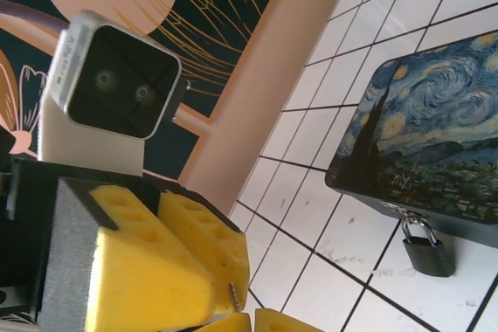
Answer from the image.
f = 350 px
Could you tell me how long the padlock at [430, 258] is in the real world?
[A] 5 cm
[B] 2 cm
A
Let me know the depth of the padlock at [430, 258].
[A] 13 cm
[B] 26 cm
B
